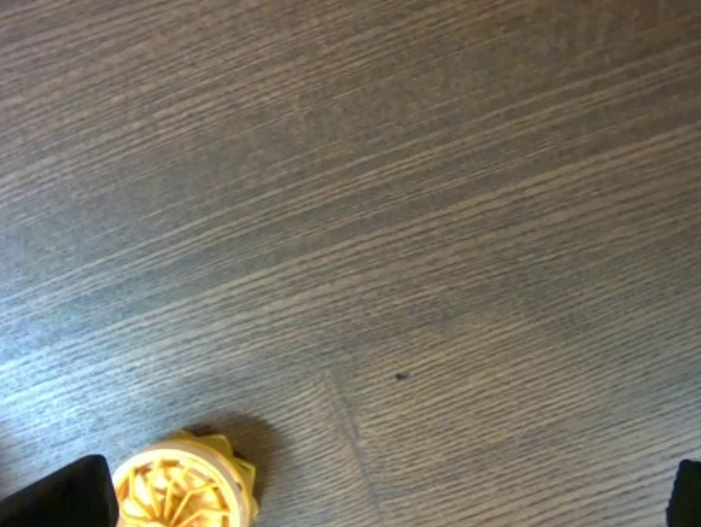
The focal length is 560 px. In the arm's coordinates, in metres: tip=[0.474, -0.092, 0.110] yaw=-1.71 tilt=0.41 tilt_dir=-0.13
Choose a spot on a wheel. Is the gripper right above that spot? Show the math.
Wheel: at (183, 515)
Where the gripper would land: (399, 365)
Offset right in the image ≈ -0.075 m
Offset up in the image ≈ -0.051 m
Image right, in the arm's axes = (cos(yaw), sin(yaw)) = (cos(-1.71), sin(-1.71)) = (-0.139, -0.990)
Image up, in the arm's axes = (-sin(yaw), cos(yaw)) = (0.990, -0.139)
Move = offset right * image right + offset up * image up = -0.075 * (-0.139, -0.990) + (-0.051) * (0.990, -0.139) = (-0.040, 0.081) m
New position = tip + move = (0.474, -0.092) + (-0.040, 0.081) = (0.434, -0.011) m
Length of the move = sqrt((-0.040)^2 + 0.081^2) = 0.090 m
Lined up (within 0.02 m)? 0.090 >= 0.02, so no
